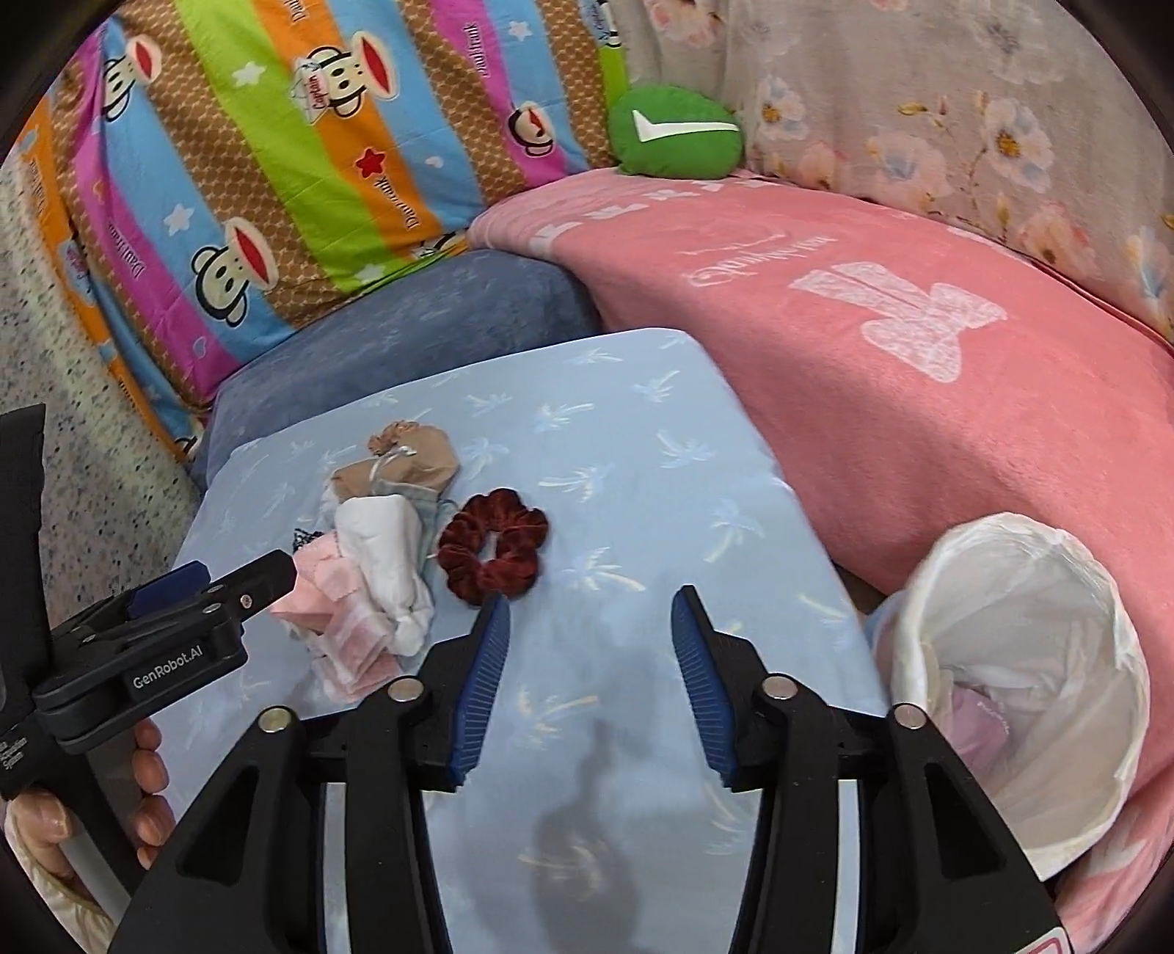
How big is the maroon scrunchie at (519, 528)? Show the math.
Real size ≈ 7.7 cm
Edges: (459, 597), (525, 506)
Apparent size = √((525 - 459)² + (597 - 506)²) = 112 px
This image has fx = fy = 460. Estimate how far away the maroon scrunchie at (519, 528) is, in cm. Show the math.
Distance = focal length × real size / apparent size = 460 × 7.7 / 112 = 31.6 cm
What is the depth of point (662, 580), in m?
0.277
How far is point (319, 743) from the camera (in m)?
0.066
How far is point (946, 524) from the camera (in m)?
0.301
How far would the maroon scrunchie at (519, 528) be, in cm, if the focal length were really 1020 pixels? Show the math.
Distance = focal length × real size / apparent size = 1020 × 7.7 / 112 = 70.1 cm
